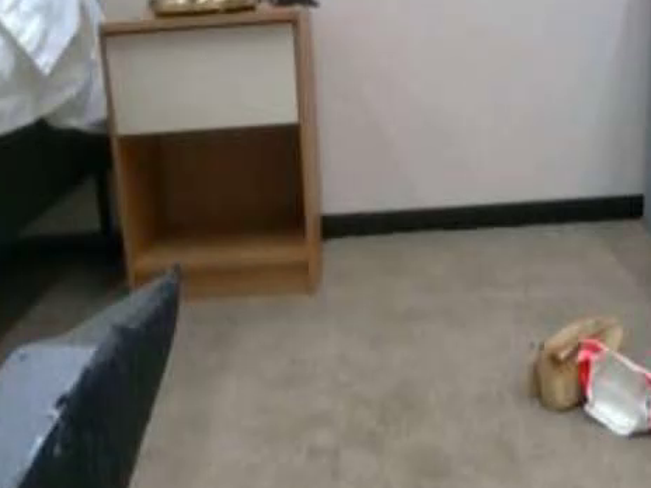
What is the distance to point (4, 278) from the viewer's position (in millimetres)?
1689

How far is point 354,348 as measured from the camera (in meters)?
1.250

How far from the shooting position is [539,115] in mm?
1704

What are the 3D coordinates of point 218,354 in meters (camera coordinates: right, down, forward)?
(-0.193, 0.152, 1.267)

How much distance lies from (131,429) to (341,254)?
157.1 centimetres

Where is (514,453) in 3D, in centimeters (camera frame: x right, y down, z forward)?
(26.7, 22.0, 93.2)

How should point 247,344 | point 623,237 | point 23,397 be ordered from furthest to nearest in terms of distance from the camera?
point 623,237
point 247,344
point 23,397

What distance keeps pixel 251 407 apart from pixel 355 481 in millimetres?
243

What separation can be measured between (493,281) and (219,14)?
0.695m

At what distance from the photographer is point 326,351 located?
4.094 feet

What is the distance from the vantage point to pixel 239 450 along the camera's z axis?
99.4cm

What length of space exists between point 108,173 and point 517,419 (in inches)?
45.72

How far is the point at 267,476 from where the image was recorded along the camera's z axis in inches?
36.83

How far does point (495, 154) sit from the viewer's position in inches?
68.18

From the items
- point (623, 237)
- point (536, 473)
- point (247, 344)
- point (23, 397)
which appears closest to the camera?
point (23, 397)

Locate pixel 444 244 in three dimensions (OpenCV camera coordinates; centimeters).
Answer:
(29.8, 0.2, 169.1)

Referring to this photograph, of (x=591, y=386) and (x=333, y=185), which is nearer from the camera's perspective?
(x=591, y=386)

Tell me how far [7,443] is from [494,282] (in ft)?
4.677

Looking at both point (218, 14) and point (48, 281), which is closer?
point (218, 14)

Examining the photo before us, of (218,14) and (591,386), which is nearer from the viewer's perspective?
(591,386)

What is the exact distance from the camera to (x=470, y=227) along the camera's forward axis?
177.0cm

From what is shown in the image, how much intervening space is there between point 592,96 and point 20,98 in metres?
1.280

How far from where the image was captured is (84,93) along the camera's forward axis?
1379 millimetres
